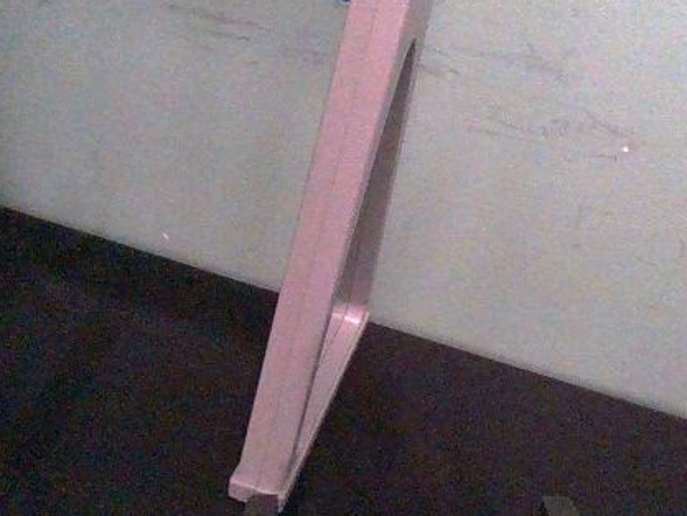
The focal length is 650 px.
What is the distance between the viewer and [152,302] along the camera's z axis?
0.403m

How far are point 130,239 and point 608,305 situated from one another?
322 mm

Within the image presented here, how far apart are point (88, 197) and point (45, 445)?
205 millimetres

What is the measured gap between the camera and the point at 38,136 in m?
0.441

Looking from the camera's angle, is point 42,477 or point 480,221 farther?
point 480,221

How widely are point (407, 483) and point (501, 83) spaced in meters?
0.220

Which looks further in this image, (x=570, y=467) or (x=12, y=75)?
(x=12, y=75)

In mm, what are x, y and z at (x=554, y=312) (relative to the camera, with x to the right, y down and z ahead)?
(136, 35, 409)

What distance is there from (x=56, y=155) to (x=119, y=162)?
45 mm

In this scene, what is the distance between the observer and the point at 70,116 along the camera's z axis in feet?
1.411

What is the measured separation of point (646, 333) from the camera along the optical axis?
1.315 ft

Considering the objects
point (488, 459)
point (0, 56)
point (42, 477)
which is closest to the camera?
point (42, 477)

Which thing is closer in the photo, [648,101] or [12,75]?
[648,101]

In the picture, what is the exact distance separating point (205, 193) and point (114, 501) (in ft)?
0.700

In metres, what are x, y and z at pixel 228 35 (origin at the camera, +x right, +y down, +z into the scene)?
(-0.065, -0.127, 0.386)

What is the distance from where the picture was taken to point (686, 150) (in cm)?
35.2

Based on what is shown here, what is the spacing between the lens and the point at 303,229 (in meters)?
0.251

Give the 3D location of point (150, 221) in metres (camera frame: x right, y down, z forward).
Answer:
(-0.130, -0.024, 0.450)

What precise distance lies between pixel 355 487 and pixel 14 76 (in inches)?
13.03

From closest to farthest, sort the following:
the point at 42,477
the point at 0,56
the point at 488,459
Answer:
the point at 42,477
the point at 488,459
the point at 0,56

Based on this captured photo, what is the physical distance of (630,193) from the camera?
1.206 ft

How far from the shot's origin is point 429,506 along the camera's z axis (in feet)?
1.002

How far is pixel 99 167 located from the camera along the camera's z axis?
441 mm
